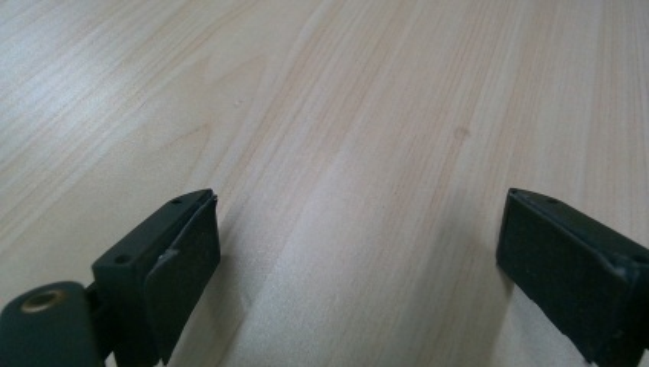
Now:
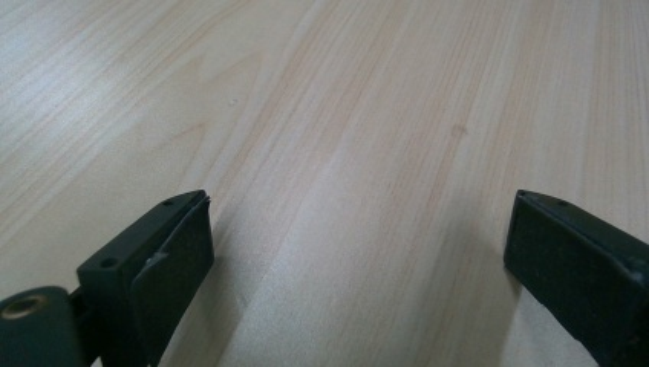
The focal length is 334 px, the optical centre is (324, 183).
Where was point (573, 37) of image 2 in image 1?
[575, 40]
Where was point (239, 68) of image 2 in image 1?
[244, 69]
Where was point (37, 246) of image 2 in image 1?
[45, 244]
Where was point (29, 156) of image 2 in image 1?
[38, 155]
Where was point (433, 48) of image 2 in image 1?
[437, 50]
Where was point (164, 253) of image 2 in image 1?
[175, 250]
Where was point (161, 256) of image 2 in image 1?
[172, 253]
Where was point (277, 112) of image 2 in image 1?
[282, 113]
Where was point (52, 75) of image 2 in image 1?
[61, 76]
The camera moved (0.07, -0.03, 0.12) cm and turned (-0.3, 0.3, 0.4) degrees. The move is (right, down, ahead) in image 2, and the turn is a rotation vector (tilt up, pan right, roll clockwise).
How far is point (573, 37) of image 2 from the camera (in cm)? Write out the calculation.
In image 1: (575, 40)
Lens distortion: small
Corrected for the turn = (575, 40) rotated by (0.3, -0.3, -0.4) degrees = (572, 37)
Disparity in x = 572 - 573 = -1 px, too small to triangulate
Estimated depth ~ 14.5 cm
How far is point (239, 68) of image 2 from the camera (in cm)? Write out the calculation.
In image 1: (244, 69)
Lens distortion: small
Corrected for the turn = (244, 69) rotated by (0.3, -0.3, -0.4) degrees = (241, 67)
Disparity in x = 241 - 239 = 2 px, too small to triangulate
Estimated depth ~ 13.8 cm
